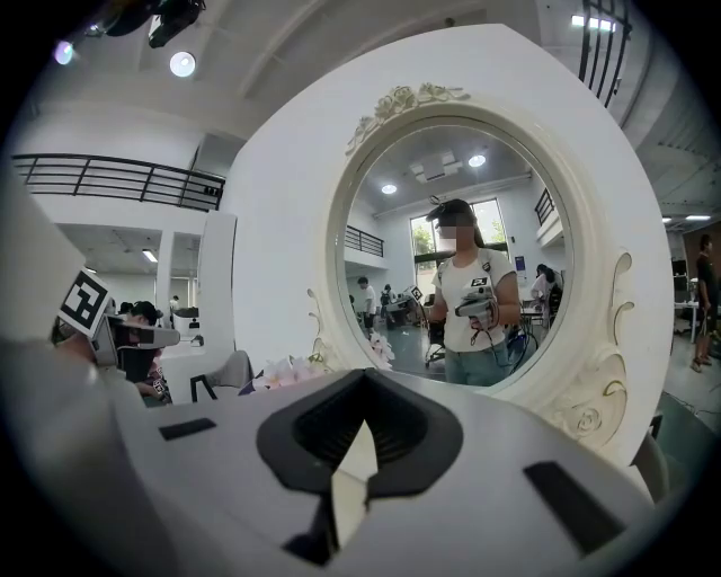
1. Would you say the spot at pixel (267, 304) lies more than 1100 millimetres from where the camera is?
No
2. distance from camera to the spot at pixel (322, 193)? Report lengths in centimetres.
Approx. 43.7 centimetres
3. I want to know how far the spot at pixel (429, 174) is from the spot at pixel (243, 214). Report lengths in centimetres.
Approx. 131.2 centimetres
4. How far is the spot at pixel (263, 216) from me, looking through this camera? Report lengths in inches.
Approx. 29.5 inches
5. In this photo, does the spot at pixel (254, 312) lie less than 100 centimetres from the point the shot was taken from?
Yes
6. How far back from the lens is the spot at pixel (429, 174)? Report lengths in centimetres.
Approx. 30.0 centimetres
